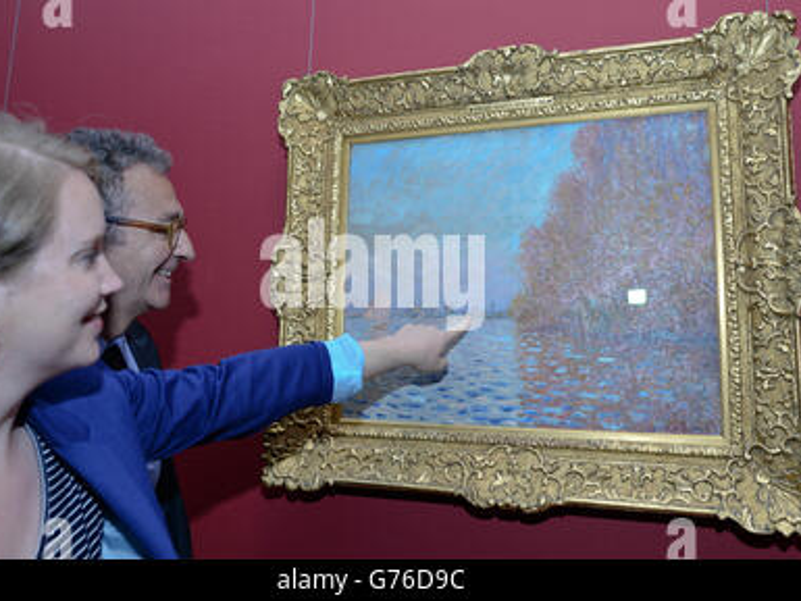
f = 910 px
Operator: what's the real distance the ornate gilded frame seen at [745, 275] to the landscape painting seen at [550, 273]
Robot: 0.33 m.
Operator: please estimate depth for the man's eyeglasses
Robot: 1.63 m.
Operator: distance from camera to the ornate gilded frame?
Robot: 1.56 m.
